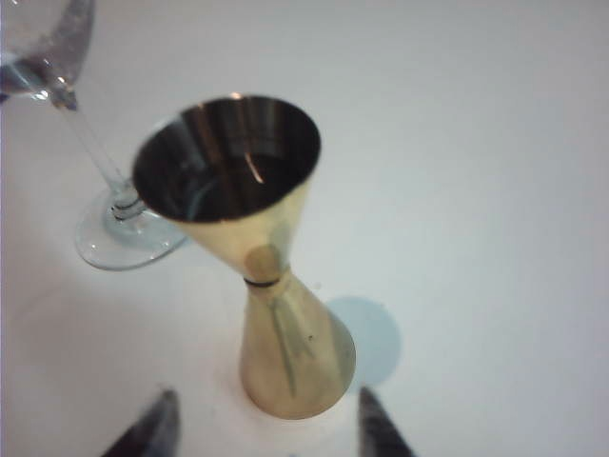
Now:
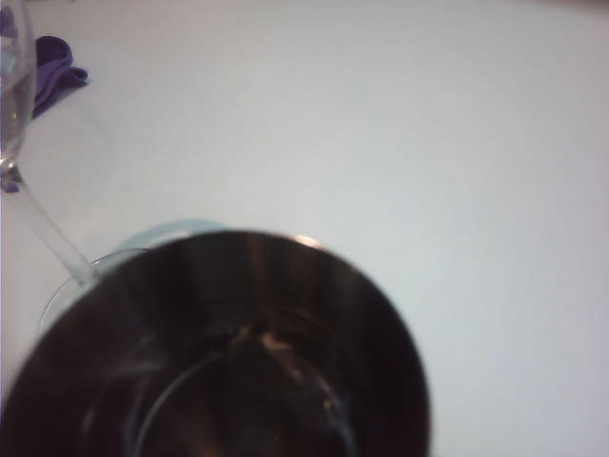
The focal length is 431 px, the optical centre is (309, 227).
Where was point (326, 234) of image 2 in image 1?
hidden
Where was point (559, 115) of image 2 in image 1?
[492, 59]
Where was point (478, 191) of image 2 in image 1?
[426, 120]
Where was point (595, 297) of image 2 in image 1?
[509, 189]
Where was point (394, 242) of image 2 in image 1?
[361, 159]
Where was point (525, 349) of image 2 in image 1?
[457, 225]
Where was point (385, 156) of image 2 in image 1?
[353, 96]
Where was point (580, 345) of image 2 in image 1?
[496, 220]
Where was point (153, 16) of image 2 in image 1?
out of view
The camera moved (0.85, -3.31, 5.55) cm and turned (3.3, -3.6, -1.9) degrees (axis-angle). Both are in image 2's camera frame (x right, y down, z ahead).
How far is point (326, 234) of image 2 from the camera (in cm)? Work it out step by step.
Same point in image 1: hidden, so can't triangulate
Estimated depth ≈ 22.7 cm
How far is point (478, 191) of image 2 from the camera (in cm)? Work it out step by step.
Same point in image 1: (426, 120)
Lens distortion: small
Corrected for the turn = (426, 120) rotated by (-3.3, 3.6, 1.9) degrees = (457, 149)
Shift in y = 149 − 191 = -42 px
Pixels from centre = 149 − 227 = -78 px
Depth = (focal length × move down − pixels from centre × move ahead) / shift = (431 × (-3.31) − (-78) × 5.55) / (-42) = (-1426.61 − (-432.9)) / (-42) = -993.71 / (-42) = 23.7 cm
